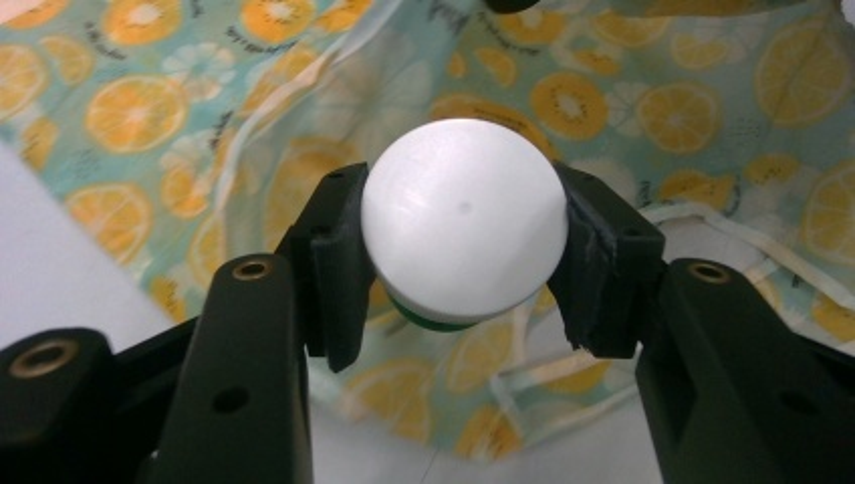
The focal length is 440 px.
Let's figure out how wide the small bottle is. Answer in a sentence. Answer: For the small bottle, the width is 0.038m.
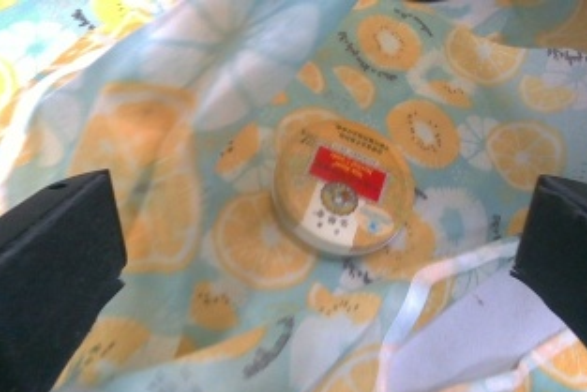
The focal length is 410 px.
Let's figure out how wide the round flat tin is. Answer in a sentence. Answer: For the round flat tin, the width is 0.070m.
